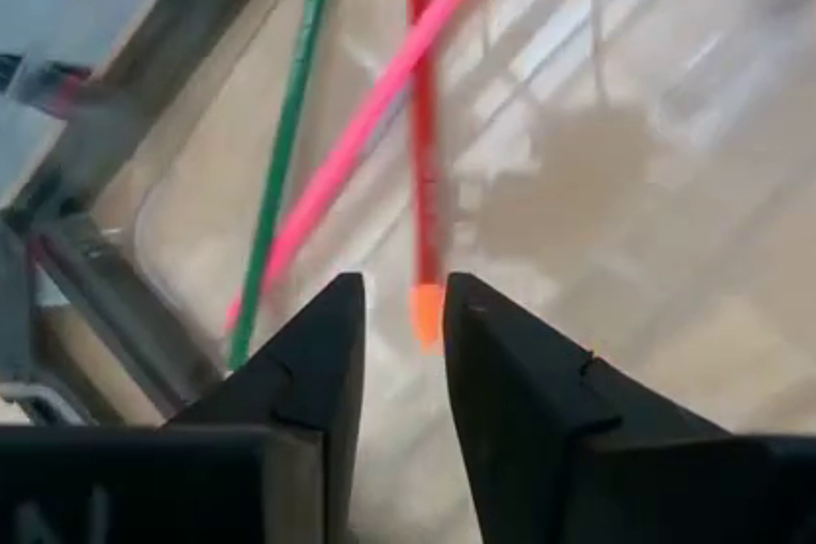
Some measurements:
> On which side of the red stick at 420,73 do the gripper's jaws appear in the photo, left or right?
Left.
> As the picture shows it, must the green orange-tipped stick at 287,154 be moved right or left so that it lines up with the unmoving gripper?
Right.
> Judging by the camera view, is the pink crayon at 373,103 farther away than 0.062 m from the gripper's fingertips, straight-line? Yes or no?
Yes.
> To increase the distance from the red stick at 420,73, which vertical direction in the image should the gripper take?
Down.
